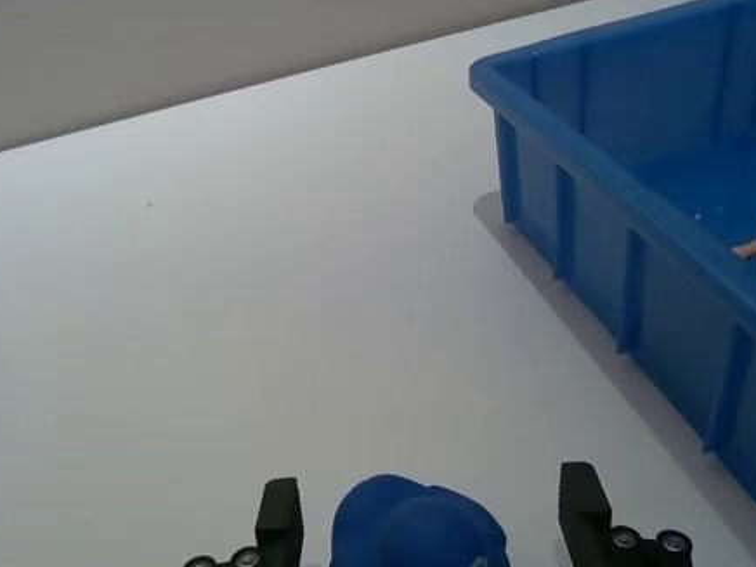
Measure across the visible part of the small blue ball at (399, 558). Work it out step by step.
Physical span: about 4.2 cm
Opposite edges: (329, 566), (505, 548)
Span in pixels = sqrt((505 - 329)^2 + (566 - 548)^2) = 177 px
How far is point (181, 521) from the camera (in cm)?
19.1
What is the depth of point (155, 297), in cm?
27.1
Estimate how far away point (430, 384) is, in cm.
22.4
